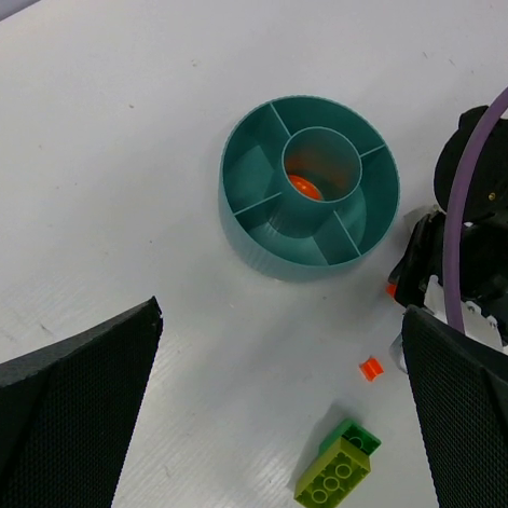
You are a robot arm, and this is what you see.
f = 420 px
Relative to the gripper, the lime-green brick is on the right.
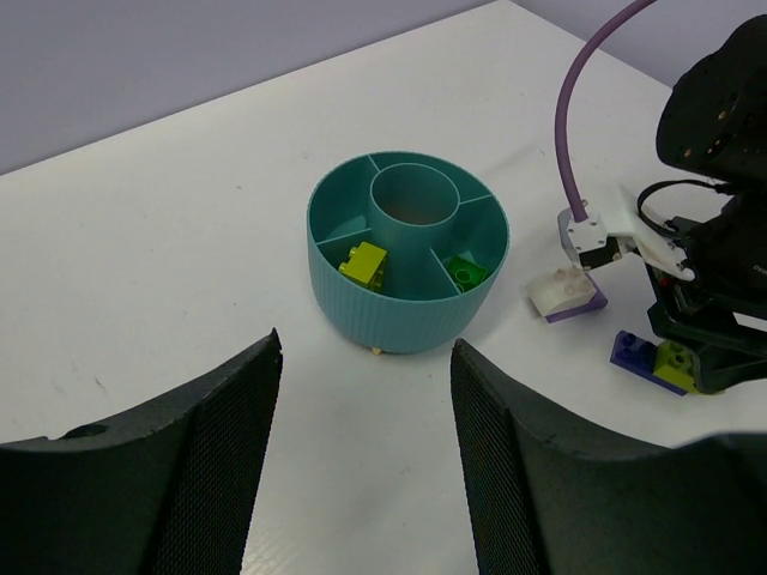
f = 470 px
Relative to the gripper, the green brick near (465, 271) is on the right.
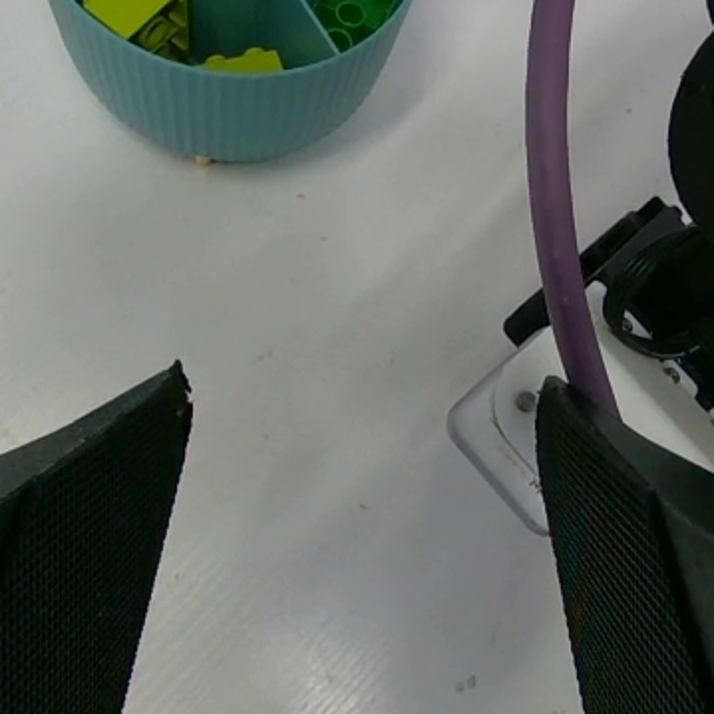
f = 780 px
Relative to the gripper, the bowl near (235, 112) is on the left.
